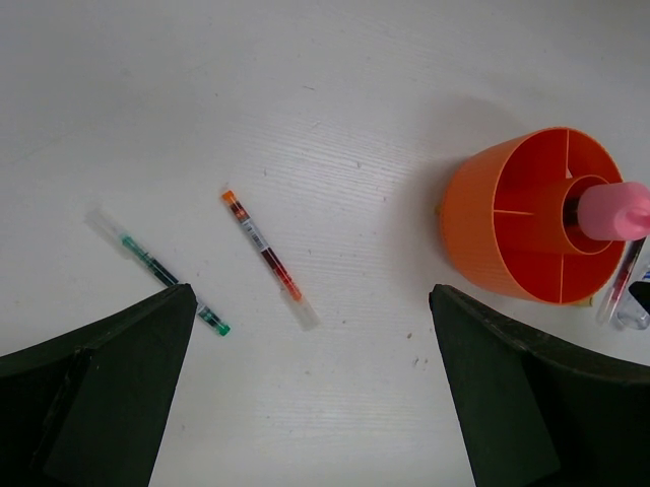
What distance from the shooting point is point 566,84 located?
444 millimetres

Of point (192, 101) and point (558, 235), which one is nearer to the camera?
point (558, 235)

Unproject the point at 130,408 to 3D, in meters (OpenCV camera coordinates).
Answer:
(-0.052, 0.042, 0.103)

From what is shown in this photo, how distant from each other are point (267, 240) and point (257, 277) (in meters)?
0.033

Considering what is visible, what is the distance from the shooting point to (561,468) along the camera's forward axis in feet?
0.235

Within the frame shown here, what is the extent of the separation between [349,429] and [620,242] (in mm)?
296

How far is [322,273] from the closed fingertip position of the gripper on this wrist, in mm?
214

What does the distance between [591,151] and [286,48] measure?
0.925 ft

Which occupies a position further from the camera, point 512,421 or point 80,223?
point 80,223

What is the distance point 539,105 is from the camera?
43.4 centimetres

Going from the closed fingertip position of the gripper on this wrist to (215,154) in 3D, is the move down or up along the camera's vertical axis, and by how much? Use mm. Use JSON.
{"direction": "up", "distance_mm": 96}

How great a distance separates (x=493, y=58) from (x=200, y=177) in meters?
0.325

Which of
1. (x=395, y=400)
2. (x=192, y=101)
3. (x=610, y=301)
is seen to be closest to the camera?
(x=192, y=101)

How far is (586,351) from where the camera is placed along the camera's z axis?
8.2 cm

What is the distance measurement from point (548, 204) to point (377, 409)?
0.782 feet

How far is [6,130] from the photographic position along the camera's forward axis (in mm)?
288

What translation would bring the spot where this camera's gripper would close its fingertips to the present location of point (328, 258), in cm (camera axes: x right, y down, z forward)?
(0.6, -0.8, 21.5)

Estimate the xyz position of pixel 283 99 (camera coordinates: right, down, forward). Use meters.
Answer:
(-0.039, -0.132, 0.350)

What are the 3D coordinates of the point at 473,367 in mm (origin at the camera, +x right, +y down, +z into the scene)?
(40, 32, 108)

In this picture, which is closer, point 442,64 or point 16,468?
point 16,468

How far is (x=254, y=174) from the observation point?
34.3 centimetres

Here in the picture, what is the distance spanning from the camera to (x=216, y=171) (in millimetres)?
334

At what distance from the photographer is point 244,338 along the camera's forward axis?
34.3 cm

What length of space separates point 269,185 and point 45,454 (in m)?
0.290

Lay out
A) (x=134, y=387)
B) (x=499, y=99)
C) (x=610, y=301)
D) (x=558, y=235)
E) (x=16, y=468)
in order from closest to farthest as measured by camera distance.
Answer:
(x=16, y=468), (x=134, y=387), (x=558, y=235), (x=499, y=99), (x=610, y=301)

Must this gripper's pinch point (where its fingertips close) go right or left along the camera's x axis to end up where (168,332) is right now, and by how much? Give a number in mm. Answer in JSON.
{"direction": "left", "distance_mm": 45}

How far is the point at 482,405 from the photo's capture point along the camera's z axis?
0.102 metres
